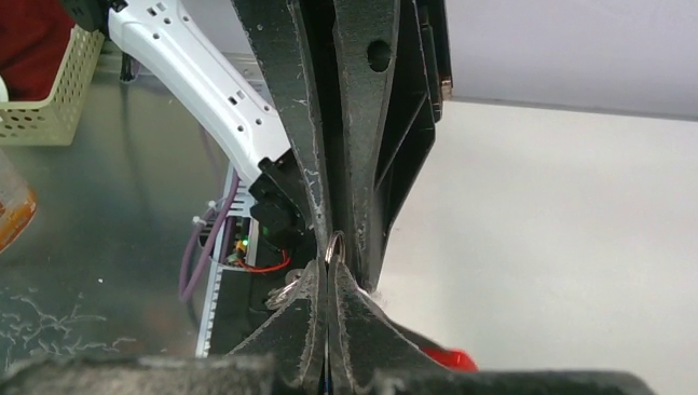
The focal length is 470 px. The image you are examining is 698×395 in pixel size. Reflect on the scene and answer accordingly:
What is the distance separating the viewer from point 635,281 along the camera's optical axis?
570 millimetres

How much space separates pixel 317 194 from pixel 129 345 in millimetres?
395

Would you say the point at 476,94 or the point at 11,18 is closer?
the point at 11,18

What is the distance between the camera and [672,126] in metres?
0.731

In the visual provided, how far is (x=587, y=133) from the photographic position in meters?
0.704

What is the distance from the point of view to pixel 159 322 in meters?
0.473

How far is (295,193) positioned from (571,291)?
1.169 feet

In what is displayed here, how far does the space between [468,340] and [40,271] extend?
0.475 meters

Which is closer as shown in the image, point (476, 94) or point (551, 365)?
point (551, 365)

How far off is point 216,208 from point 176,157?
9.9 cm

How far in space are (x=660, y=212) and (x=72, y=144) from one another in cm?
78.2

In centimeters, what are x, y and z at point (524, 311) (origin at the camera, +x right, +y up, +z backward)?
(20.1, -13.0, -53.3)

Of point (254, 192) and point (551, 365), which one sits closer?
point (254, 192)

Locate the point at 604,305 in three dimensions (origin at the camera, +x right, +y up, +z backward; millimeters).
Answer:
(299, -127, -547)

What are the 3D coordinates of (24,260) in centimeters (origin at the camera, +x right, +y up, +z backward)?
(-35.9, -6.9, -49.4)

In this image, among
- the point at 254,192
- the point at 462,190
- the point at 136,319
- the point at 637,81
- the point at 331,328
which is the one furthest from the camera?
the point at 637,81

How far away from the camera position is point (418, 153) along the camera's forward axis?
7.70 inches

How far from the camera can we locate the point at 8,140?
566 mm

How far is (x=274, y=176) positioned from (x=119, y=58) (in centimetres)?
42.2

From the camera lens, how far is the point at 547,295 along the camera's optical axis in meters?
0.548

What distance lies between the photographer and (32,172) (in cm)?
55.9

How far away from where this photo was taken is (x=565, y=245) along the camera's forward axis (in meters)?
0.589

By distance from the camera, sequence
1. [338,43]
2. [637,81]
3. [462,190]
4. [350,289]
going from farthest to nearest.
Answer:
[637,81] > [462,190] > [338,43] > [350,289]
